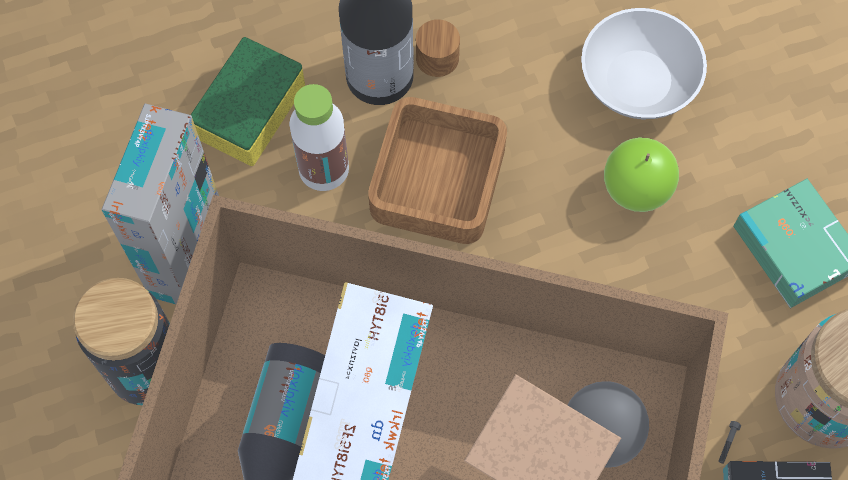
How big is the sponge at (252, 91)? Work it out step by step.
Real span ≈ 9.9 cm
Edge pixels: (216, 148), (278, 53)
Span in the image = √((278 - 216)² + (148 - 53)²) = 113 px
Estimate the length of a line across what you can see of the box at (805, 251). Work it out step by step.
Real span ≈ 8.8 cm
Edge pixels: (769, 199), (829, 286)
Span in the image = √((829 - 769)² + (286 - 199)²) = 106 px
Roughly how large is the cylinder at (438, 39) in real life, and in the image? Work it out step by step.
Real span ≈ 5.0 cm
Edge pixels: (438, 19), (438, 76)
Span in the image = 76 - 19 = 57 px
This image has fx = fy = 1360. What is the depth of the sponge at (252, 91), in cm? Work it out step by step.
Distance = focal length × real span / span in the image = 1360 × 9.9 / 113 = 119.2 cm
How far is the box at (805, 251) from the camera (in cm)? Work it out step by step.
Distance = focal length × real span / span in the image = 1360 × 8.8 / 106 = 112.9 cm
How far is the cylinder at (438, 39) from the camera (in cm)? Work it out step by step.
Distance = focal length × real span / span in the image = 1360 × 5.0 / 57 = 119.3 cm
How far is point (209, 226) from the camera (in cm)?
103.3
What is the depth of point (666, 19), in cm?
120.5
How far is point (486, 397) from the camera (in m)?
1.103
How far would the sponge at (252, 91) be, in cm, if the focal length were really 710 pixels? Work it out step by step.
Distance = focal length × real span / span in the image = 710 × 9.9 / 113 = 62.2 cm
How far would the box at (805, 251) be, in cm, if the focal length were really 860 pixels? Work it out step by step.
Distance = focal length × real span / span in the image = 860 × 8.8 / 106 = 71.4 cm
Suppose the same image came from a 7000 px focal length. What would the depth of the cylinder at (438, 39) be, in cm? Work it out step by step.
Distance = focal length × real span / span in the image = 7000 × 5.0 / 57 = 614.0 cm
